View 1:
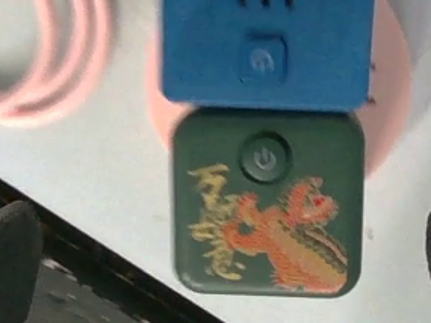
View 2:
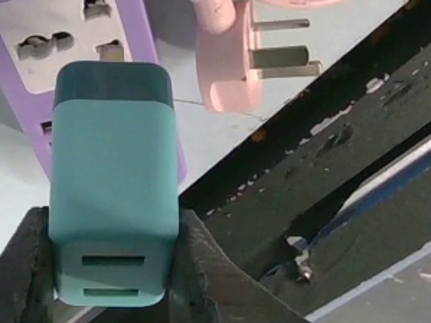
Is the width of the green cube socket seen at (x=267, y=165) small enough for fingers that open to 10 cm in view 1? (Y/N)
Y.
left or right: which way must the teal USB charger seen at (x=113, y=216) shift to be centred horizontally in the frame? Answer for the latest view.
Right.
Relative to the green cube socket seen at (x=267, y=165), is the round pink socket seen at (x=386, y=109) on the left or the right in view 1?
Right.
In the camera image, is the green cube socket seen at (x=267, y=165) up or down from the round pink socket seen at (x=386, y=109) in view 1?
Down.
